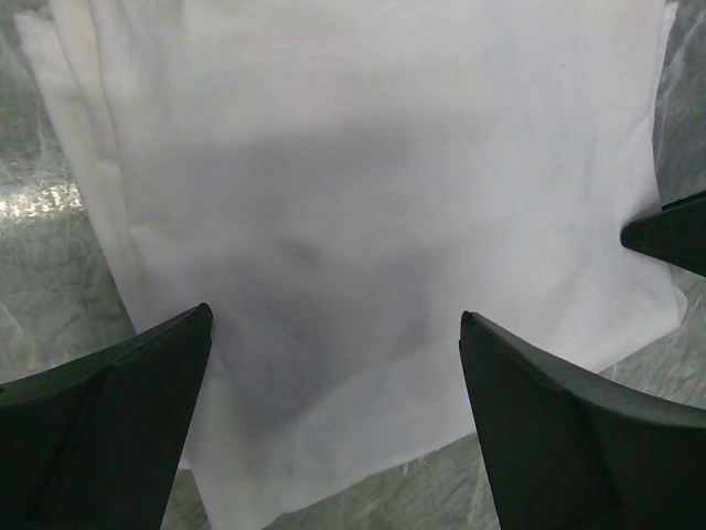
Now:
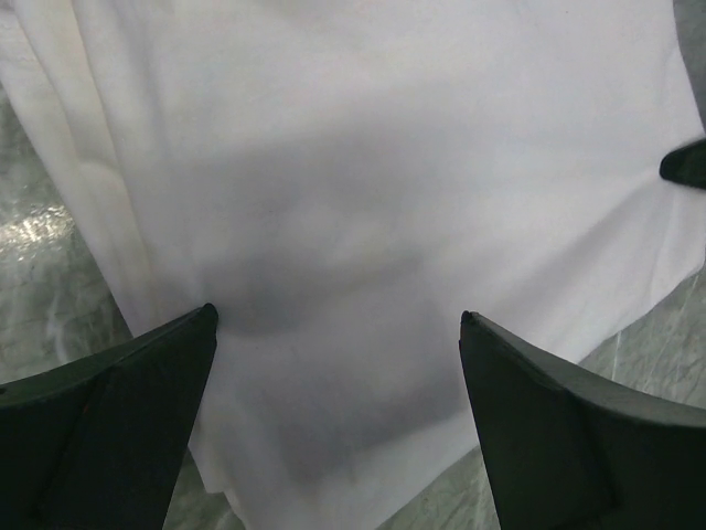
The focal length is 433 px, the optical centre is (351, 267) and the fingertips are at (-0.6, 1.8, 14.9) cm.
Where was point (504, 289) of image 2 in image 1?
[500, 299]
